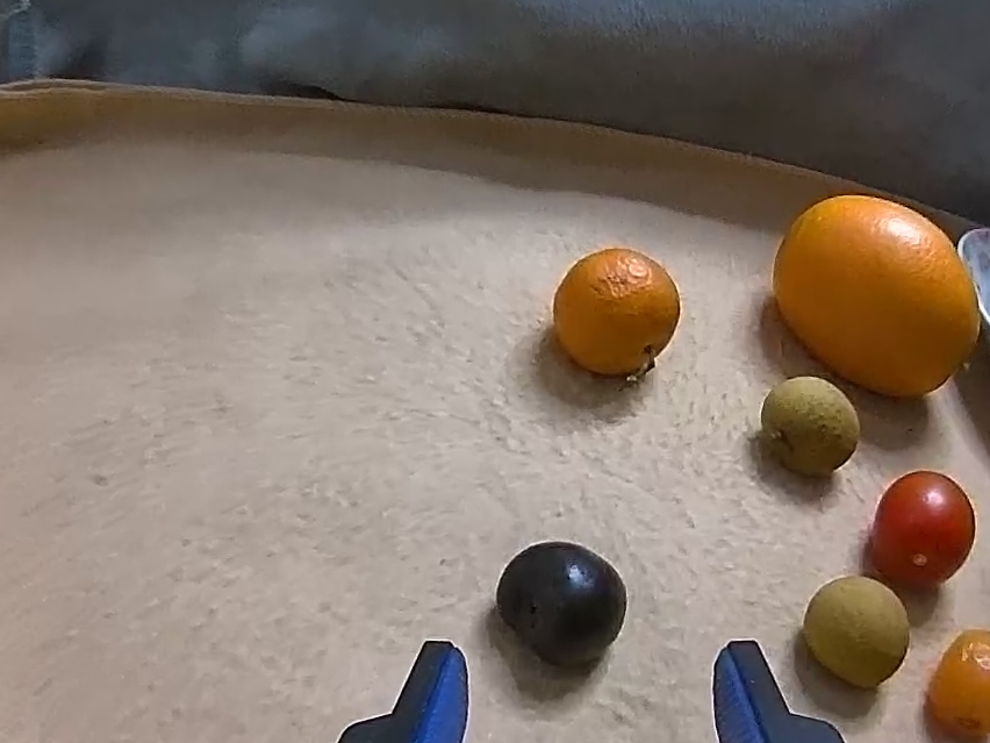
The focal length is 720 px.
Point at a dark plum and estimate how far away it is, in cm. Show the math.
Pixel: (562, 602)
Opposite edges: (510, 563), (613, 642)
Size in the image = √((613 - 510)² + (642 - 563)²) = 130 px
Physical size ≈ 2.8 cm
Depth = focal length · physical size / size in the image = 720 · 2.8 / 130 = 15.5 cm
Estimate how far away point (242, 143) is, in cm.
24.7
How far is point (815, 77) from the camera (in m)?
0.257
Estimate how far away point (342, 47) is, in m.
0.235
